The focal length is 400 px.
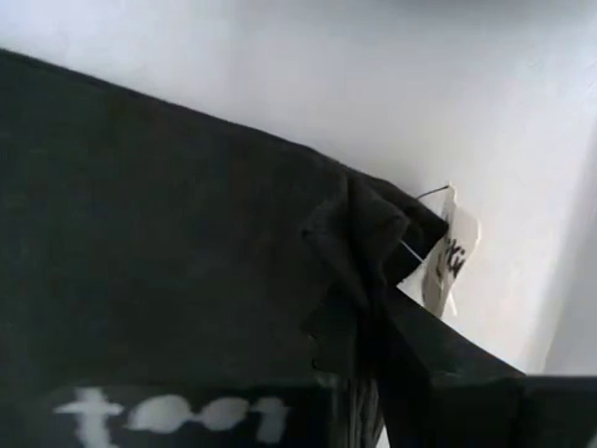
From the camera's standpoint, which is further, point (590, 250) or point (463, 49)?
point (590, 250)

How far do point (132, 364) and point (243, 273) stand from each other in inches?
1.83

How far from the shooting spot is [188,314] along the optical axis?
0.14 m

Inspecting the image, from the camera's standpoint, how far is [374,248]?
0.335ft

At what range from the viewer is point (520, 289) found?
147 millimetres

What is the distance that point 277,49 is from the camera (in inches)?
4.69

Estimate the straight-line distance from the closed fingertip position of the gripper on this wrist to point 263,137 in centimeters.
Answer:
5.9

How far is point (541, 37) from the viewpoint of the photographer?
0.13m

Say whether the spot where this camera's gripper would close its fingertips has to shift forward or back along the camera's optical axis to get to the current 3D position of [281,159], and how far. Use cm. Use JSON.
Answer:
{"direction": "forward", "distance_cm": 2.0}

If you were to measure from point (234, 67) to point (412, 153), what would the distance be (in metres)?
0.06

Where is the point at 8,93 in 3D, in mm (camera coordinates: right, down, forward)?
(-78, -35, 115)

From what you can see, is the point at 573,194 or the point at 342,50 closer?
the point at 342,50

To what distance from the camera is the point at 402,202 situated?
12.7 centimetres

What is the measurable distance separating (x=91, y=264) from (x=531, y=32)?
0.534 feet

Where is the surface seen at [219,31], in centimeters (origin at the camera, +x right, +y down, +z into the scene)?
(-2.2, -5.4, 11.6)

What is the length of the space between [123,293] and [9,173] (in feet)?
0.15

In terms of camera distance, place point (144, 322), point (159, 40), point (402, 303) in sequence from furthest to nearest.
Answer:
point (144, 322) → point (159, 40) → point (402, 303)

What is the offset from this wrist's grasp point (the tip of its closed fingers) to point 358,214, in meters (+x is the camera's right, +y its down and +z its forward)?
(-0.002, -0.023, 0.004)

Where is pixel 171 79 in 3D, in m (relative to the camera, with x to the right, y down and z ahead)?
(-0.036, -0.041, 0.117)

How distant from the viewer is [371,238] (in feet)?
0.34

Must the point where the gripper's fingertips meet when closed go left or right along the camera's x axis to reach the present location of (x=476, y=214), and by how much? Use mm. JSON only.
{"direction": "right", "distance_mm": 45}

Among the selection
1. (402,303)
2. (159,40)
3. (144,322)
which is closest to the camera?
(402,303)

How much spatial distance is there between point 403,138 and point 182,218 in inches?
2.99

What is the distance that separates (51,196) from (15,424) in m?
0.07

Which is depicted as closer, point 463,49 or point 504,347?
point 463,49

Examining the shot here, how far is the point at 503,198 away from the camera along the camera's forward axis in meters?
0.14

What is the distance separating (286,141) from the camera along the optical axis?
12.7 cm
